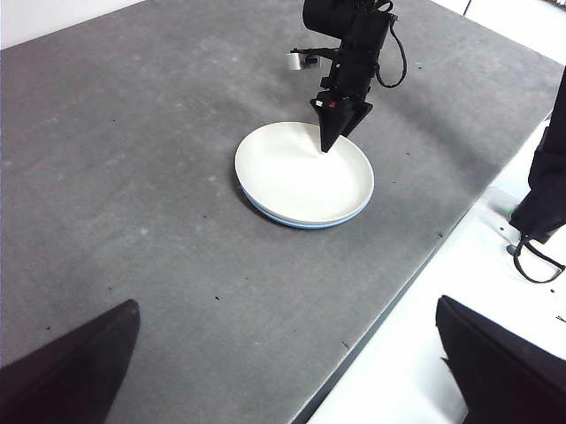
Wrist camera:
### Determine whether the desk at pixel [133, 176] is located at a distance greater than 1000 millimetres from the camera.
no

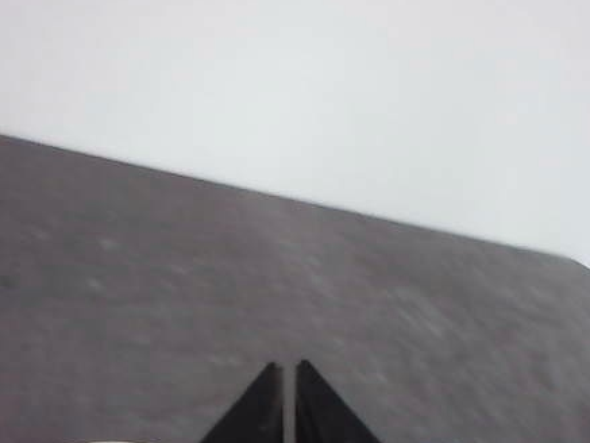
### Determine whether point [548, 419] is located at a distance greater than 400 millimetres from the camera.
yes

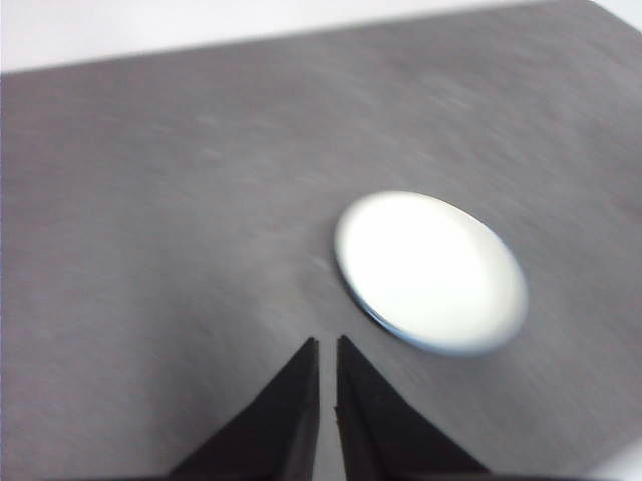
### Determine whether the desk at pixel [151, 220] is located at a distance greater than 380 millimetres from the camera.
yes

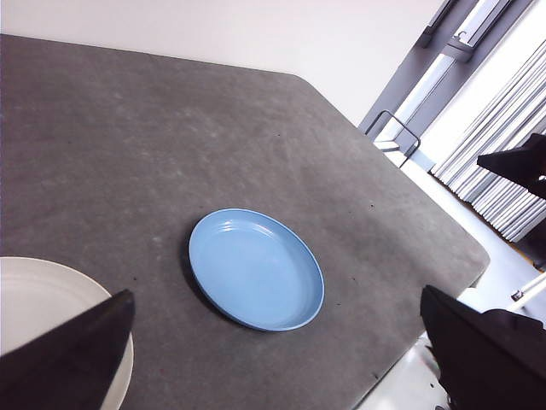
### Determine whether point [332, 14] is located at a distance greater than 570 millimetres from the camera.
yes

